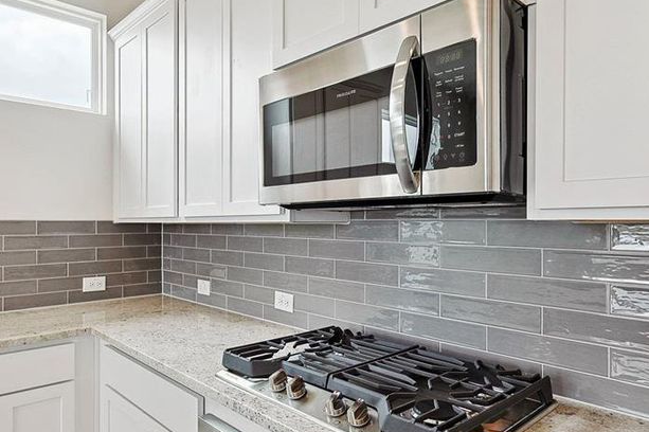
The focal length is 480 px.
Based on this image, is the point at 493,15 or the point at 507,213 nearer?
the point at 493,15

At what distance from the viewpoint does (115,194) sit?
8.77ft

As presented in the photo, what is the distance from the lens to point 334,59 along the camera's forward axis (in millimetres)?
1358

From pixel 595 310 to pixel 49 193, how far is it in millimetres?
2480

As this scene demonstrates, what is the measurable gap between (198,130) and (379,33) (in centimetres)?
105

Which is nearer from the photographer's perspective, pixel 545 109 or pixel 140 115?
pixel 545 109

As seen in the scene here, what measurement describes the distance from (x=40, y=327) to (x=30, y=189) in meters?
0.79

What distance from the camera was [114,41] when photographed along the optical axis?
2713 mm

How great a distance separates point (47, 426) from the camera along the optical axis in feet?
6.28

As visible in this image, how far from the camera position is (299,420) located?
3.55 ft

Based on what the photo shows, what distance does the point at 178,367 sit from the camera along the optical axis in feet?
4.82

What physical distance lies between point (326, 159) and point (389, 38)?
368 mm

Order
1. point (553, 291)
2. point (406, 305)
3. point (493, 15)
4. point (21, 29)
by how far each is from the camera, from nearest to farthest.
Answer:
point (493, 15) → point (553, 291) → point (406, 305) → point (21, 29)

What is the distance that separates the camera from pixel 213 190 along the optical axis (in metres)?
1.94

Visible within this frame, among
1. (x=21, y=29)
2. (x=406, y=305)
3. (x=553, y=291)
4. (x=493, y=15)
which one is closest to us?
(x=493, y=15)

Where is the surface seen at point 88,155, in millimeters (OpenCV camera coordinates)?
(-1331, -343, 2615)

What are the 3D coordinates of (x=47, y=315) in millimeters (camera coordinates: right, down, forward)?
(-1372, 489, 2281)

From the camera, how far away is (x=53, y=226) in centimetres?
247

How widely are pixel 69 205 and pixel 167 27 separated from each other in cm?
110

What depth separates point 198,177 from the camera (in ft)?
6.65

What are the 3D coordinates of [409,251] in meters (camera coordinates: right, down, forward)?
(0.27, 0.12, 1.60)

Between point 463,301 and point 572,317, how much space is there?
0.30m

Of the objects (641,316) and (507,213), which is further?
(507,213)
